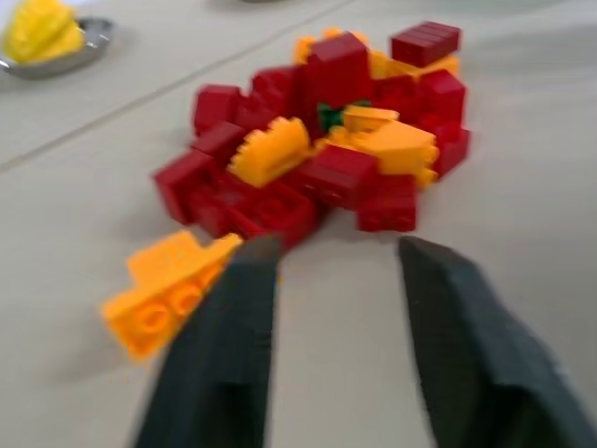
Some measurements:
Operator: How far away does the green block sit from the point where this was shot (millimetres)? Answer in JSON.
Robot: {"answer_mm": 259}
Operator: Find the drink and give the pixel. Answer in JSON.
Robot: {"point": null}
